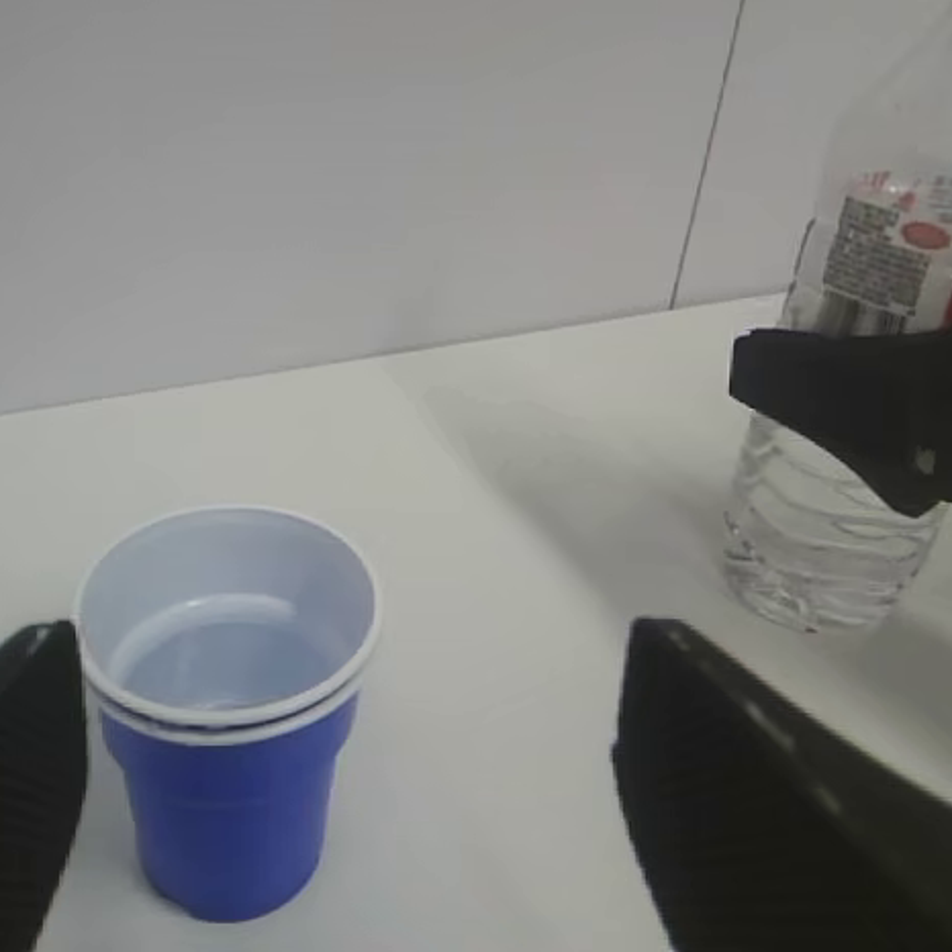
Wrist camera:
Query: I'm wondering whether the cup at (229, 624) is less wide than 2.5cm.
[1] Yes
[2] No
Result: 2
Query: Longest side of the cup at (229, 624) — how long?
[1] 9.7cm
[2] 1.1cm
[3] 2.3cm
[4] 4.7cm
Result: 1
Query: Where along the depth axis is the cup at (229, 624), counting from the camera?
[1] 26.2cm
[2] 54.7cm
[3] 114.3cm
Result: 1
